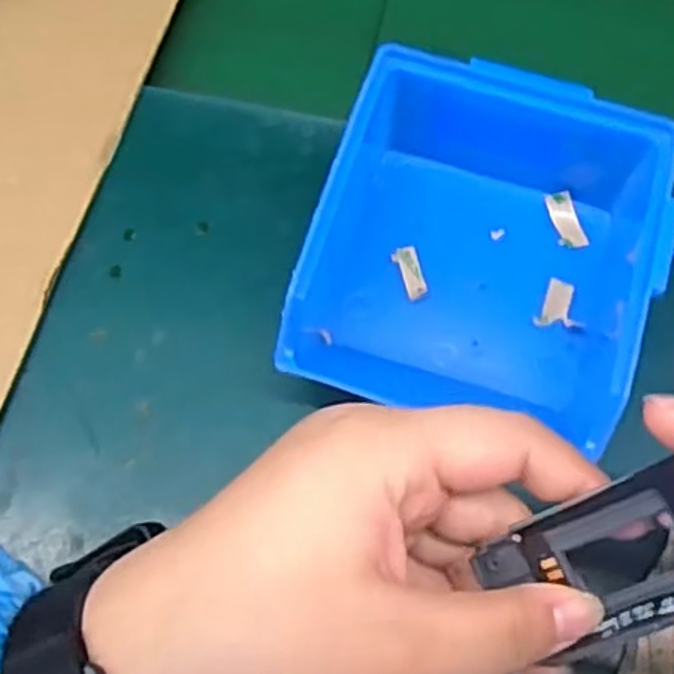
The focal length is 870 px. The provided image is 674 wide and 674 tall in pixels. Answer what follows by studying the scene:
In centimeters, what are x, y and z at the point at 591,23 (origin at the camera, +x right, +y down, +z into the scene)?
(13.4, -16.5, 45.0)

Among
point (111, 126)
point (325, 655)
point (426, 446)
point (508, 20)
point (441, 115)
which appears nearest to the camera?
point (325, 655)

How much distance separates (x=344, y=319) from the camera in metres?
0.359

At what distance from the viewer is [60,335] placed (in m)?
0.357

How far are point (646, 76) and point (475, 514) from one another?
0.969ft

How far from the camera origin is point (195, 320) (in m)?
0.360

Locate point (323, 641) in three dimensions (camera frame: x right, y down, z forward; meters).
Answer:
(-0.003, 0.069, 0.202)

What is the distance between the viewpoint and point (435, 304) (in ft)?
1.194

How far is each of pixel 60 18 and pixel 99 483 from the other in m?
0.222

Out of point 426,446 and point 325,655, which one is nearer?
point 325,655

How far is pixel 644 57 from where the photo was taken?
0.444 m

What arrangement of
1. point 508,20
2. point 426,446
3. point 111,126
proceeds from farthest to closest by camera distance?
point 508,20 → point 111,126 → point 426,446

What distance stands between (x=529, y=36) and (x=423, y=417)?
0.293m

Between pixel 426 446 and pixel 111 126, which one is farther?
pixel 111 126

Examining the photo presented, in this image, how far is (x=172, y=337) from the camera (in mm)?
357

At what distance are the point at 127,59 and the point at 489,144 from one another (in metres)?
0.173

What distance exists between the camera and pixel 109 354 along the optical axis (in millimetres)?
354

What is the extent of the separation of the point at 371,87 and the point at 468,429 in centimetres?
15.9

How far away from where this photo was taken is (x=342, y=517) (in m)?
0.211

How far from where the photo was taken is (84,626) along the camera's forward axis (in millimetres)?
218

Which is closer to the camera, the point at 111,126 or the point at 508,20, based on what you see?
the point at 111,126

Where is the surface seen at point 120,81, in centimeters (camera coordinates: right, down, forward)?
(-9.9, -11.7, 40.0)

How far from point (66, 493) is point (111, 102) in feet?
0.575
